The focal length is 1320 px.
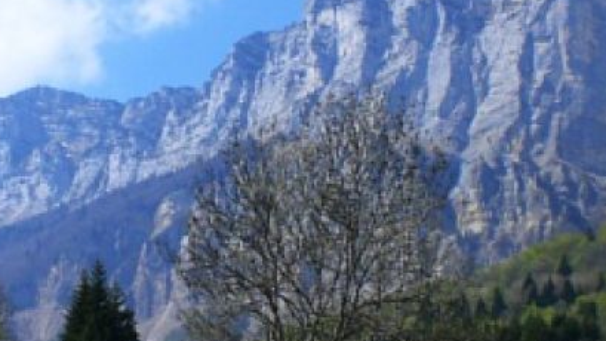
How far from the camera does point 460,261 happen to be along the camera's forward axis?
36.4m

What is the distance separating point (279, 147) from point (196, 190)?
2.63 m

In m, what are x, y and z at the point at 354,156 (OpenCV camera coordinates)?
(1.39, -0.37, 36.15)

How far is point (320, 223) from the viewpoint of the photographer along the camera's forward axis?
117 feet

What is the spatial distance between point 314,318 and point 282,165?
432 centimetres

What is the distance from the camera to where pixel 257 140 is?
38002 mm

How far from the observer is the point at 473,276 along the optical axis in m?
37.5

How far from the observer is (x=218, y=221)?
120 feet

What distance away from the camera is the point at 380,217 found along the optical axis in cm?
3575

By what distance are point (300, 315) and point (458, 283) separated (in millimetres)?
4499

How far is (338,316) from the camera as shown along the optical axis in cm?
3614

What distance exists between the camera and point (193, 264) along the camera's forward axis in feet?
122

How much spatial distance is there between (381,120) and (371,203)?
238 centimetres

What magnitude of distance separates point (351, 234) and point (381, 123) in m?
3.28

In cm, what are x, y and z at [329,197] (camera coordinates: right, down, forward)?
(71, 74, 3561)

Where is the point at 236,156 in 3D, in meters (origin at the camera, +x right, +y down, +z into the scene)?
(-1.89, -0.40, 37.42)

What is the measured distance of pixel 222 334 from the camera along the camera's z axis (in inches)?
1444

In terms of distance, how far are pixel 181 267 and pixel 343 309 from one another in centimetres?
483
